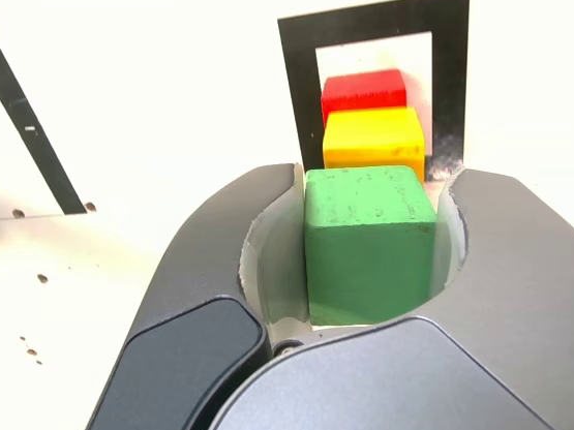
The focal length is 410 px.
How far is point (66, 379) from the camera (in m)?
0.427
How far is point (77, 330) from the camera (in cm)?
37.9
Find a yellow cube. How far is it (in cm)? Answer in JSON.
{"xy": [374, 139], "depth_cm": 16.8}
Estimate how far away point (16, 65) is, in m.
0.247
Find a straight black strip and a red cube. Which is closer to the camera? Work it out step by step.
Straight black strip: at (17, 113), depth ≈ 26.4 cm
Red cube: at (364, 92), depth ≈ 19.5 cm
Comparison: 19.5 < 26.4
Closer: red cube
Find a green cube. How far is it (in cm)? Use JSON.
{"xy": [368, 242], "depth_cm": 11.2}
